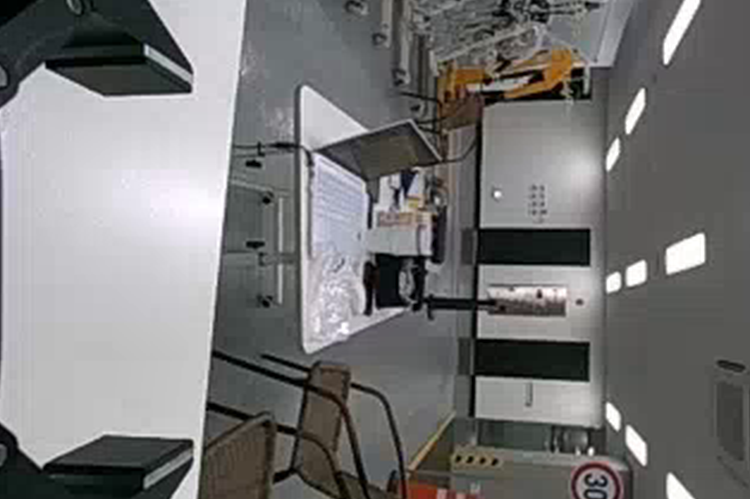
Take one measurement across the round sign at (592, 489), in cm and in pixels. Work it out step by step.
Actual span ≈ 43.1 cm
Endpoints: (572, 489), (622, 489)
Span in the image = 622 - 572 = 50 px
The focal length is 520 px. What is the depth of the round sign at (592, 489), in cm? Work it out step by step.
Depth = focal length · actual span / span in the image = 520 · 43.1 / 50 = 448.2 cm
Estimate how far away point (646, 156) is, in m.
7.005
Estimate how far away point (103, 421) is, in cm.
47.5
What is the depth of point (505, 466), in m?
7.615
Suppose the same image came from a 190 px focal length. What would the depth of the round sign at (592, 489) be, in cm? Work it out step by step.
Depth = focal length · actual span / span in the image = 190 · 43.1 / 50 = 163.8 cm
